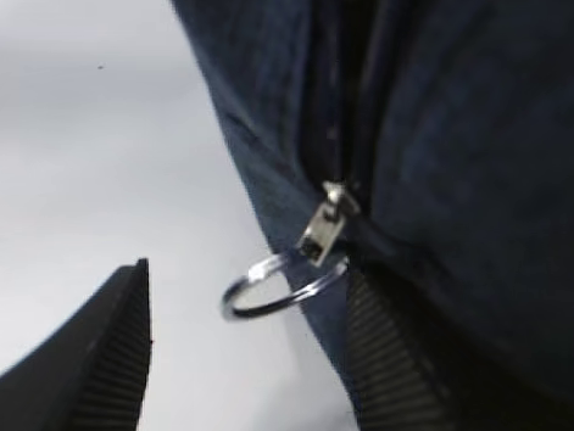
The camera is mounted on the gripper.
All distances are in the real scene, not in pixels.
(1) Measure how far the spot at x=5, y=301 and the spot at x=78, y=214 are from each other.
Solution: It comes to 1.7 inches.
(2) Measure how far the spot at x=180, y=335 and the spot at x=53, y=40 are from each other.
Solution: It comes to 6.9 inches.
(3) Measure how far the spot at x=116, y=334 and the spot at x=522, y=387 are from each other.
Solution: It comes to 2.3 inches.
